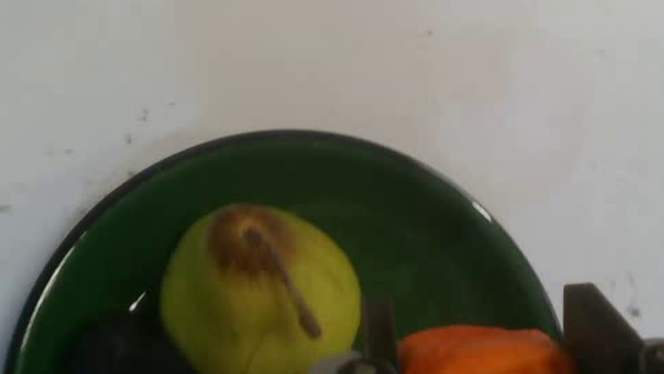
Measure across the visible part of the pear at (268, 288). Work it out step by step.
Physical span: about 7.2 cm
Edge pixels: (183, 353), (333, 240)
Apparent span = sqrt((333 - 183)^2 + (353 - 240)^2) = 188 px
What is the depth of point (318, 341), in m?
0.306
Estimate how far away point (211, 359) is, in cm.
31.0
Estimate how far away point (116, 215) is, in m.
0.342
